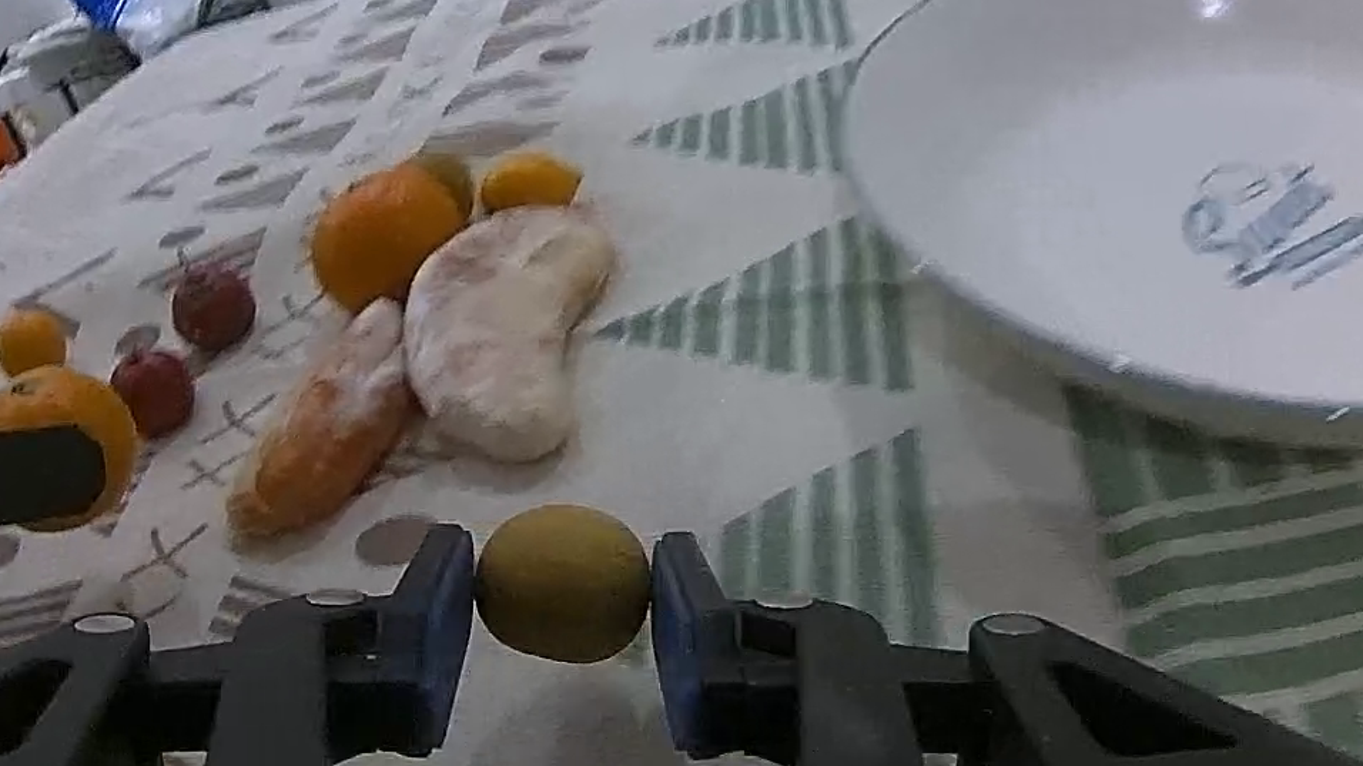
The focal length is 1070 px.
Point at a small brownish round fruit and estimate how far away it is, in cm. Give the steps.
Pixel: (558, 575)
Opposite edges: (563, 505), (563, 661)
Span in the image = 661 - 505 = 156 px
Actual span ≈ 2.0 cm
Distance from the camera = focal length · actual span / span in the image = 1070 · 2.0 / 156 = 13.7 cm
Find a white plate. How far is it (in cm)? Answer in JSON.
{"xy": [1288, 189], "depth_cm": 22.1}
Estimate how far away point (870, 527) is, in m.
0.190
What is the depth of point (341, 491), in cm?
23.6
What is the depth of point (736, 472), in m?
0.211
